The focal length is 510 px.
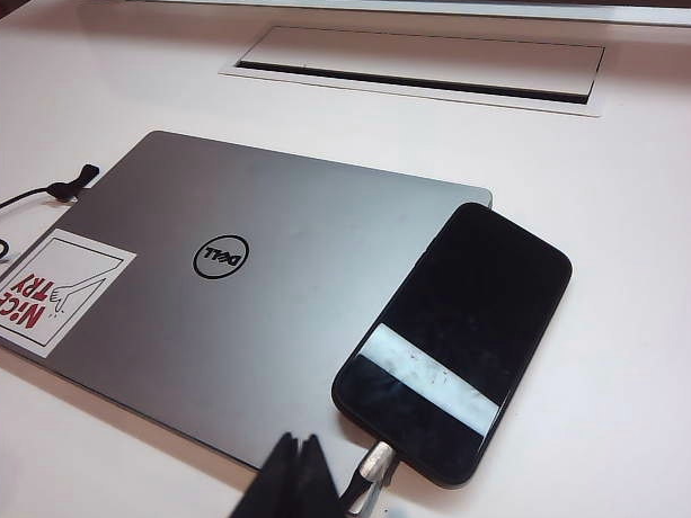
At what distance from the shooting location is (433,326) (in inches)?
11.14

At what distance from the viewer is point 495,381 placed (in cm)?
26.3

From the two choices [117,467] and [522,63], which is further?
[522,63]

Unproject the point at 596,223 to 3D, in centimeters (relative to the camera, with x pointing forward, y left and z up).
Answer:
(34.6, -17.0, 2.4)

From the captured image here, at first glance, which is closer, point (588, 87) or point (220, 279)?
point (220, 279)

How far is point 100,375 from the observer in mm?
314

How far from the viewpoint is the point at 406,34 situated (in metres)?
0.562

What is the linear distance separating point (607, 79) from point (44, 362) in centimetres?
48.8

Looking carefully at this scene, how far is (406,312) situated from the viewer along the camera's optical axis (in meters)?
0.287

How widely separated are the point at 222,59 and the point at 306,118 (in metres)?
0.181

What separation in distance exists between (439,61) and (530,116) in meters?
0.128

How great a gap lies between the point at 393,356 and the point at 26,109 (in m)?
0.562

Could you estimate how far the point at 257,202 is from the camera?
392mm

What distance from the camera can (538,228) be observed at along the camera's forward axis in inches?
13.88

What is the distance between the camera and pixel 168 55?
629mm

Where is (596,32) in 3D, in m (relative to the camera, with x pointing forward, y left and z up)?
(0.498, -0.244, 0.221)

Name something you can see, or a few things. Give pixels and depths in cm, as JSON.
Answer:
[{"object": "black phone", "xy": [457, 332], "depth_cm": 28.0}, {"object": "white table", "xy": [626, 158], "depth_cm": 38.1}]

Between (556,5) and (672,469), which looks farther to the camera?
(556,5)
